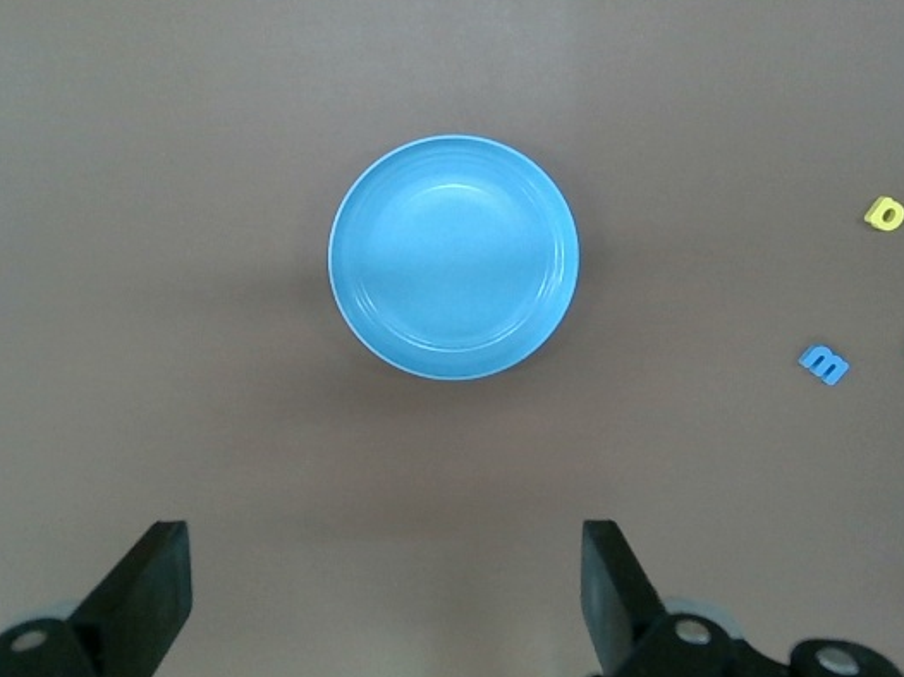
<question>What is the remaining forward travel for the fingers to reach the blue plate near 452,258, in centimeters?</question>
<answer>38.5 cm.</answer>
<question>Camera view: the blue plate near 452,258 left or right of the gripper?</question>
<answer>Right.</answer>
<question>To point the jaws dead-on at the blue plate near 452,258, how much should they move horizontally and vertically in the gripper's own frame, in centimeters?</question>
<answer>Right by 2.8 cm, up by 4.9 cm.</answer>
